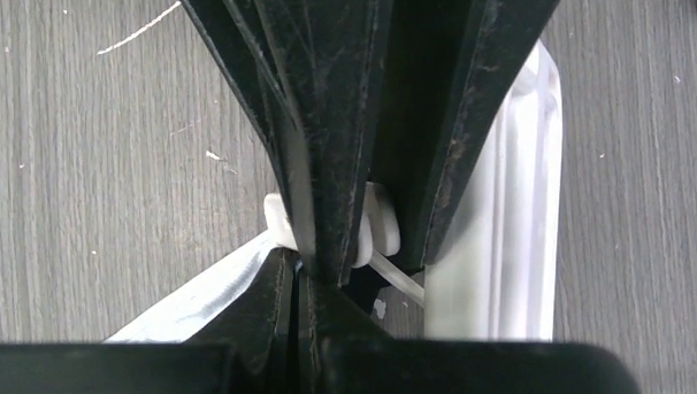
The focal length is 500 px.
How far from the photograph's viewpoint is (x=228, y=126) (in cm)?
23.1

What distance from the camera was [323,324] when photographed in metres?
0.088

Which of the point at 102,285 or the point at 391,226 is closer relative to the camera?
the point at 391,226

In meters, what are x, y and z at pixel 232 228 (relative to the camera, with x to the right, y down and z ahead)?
(-0.055, 0.015, 0.230)

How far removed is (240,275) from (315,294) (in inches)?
5.26

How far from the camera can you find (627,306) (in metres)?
0.250

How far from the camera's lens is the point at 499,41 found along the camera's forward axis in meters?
0.071

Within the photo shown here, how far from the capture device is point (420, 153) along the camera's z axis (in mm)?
89

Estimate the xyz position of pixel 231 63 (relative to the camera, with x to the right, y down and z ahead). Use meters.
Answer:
(-0.024, -0.027, 0.098)

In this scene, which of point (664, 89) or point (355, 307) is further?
point (664, 89)

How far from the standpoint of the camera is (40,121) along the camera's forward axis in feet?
0.724

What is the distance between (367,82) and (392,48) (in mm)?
25

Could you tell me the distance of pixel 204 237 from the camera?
8.98 inches

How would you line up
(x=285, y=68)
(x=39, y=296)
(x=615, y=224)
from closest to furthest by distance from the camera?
(x=285, y=68) → (x=39, y=296) → (x=615, y=224)

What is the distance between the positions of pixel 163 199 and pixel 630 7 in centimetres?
24.4

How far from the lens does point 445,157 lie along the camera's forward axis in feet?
0.280

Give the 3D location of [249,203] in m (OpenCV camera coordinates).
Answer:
(-0.047, 0.003, 0.231)

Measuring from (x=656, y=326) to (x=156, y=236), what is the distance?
0.243 metres

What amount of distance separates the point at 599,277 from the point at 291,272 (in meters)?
0.187

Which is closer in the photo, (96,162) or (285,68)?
(285,68)

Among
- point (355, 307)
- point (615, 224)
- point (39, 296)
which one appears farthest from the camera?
point (615, 224)

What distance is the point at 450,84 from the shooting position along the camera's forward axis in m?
0.075

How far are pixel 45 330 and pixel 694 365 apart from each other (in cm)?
31.0
